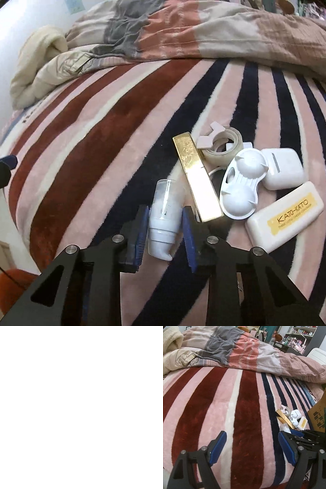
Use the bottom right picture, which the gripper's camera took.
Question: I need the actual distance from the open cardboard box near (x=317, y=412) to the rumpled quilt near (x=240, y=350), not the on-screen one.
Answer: That's roughly 494 mm.

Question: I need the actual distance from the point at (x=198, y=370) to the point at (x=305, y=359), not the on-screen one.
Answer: That's roughly 746 mm.

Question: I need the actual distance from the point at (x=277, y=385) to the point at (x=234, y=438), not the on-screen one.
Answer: That's roughly 351 mm.

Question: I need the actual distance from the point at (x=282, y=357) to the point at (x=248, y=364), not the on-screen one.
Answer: That's roughly 240 mm.

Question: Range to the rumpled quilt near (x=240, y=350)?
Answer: Maybe 355 mm.

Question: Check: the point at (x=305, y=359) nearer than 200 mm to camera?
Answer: No

